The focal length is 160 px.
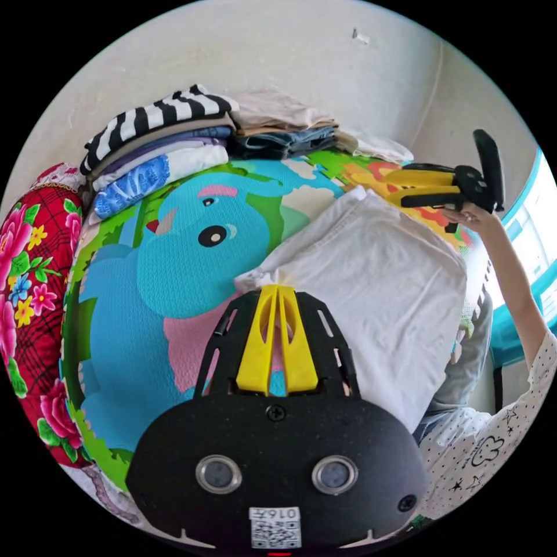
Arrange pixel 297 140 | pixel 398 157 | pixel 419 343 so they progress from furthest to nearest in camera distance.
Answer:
pixel 398 157, pixel 297 140, pixel 419 343

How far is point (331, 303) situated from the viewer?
0.21m

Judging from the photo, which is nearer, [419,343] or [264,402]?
[264,402]

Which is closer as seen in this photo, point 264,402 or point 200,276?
point 264,402

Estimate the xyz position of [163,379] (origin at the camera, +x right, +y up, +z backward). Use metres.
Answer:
(-0.155, -0.125, -0.161)

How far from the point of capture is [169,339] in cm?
18.6

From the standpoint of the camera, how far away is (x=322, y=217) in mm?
274

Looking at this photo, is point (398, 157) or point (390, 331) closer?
point (390, 331)

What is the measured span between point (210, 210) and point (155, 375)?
1.013 feet

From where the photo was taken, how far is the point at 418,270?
0.23 m

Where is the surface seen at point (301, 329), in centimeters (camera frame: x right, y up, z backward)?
(1.1, -2.4, -8.5)

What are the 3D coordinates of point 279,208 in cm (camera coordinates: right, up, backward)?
(-0.2, 15.4, -31.4)

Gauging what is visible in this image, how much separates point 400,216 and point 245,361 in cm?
41.4

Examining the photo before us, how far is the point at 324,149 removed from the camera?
0.51 metres

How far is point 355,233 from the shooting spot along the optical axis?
0.27 metres

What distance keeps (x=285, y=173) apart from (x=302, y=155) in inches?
6.44

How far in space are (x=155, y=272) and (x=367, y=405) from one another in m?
0.32

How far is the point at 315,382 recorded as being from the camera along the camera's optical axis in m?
0.06

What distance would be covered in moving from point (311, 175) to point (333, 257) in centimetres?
29.5

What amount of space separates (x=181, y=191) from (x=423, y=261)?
569 mm

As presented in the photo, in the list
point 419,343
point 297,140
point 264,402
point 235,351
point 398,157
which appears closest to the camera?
point 264,402

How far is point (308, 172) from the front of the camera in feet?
1.31

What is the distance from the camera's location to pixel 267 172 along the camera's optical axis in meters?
0.39
